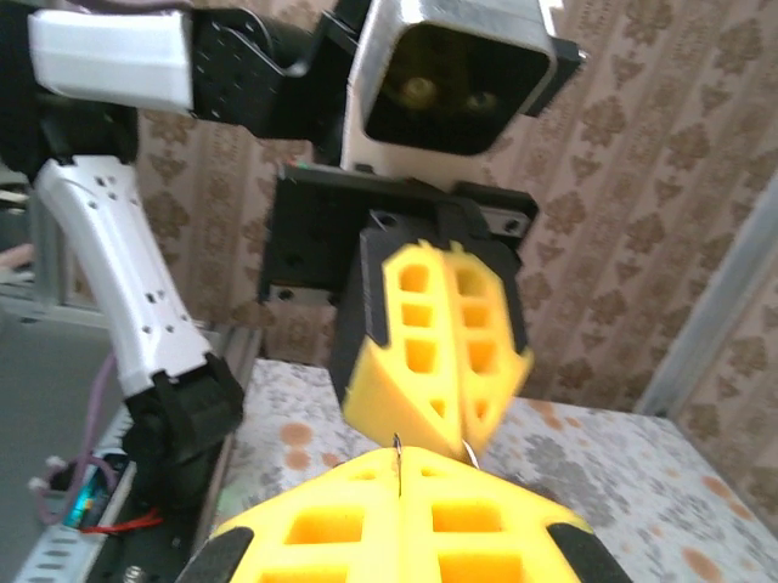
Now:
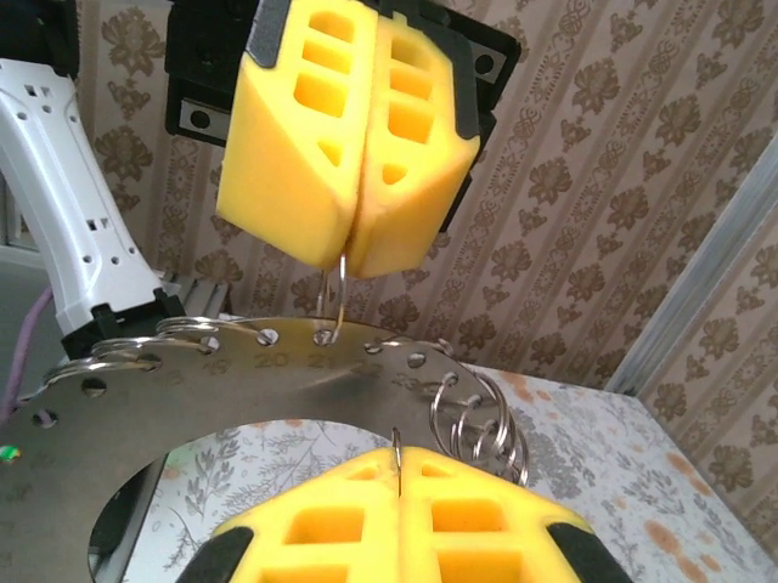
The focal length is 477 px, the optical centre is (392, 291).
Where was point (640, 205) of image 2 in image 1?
[656, 231]
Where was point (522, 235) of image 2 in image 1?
[540, 266]
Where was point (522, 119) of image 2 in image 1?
[532, 158]
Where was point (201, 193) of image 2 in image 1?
[233, 246]
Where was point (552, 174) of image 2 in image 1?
[566, 207]
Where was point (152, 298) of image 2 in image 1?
[204, 362]
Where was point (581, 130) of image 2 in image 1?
[592, 164]
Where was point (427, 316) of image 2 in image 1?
hidden
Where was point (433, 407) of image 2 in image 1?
hidden
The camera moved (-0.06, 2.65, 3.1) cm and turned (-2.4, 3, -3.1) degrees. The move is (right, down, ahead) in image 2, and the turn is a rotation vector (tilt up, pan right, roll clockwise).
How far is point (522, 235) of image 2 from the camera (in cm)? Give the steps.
Same point in image 1: (540, 266)
Lens distortion: small
Without the rotation = (540, 266) rotated by (2.4, -3, 3.1) degrees = (515, 254)
Shift in y = 254 - 235 = 19 px
Pixels from centre = 254 - 291 = -37 px
Depth = (focal length * move down - pixels from centre * move ahead) / shift = (477 * 2.65 - (-37) * 3.1) / 19 = (1264.05 - (-114.7)) / 19 = 1378.75 / 19 = 72.6 cm
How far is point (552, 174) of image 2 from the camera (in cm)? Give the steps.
Same point in image 1: (566, 207)
Lens distortion: small
Without the rotation = (566, 207) rotated by (2.4, -3, 3.1) degrees = (544, 197)
Shift in y = 197 - 174 = 23 px
Pixels from centre = 197 - 291 = -94 px
Depth = (focal length * move down - pixels from centre * move ahead) / shift = (477 * 2.65 - (-94) * 3.1) / 23 = (1264.05 - (-291.4)) / 23 = 1555.45 / 23 = 67.6 cm
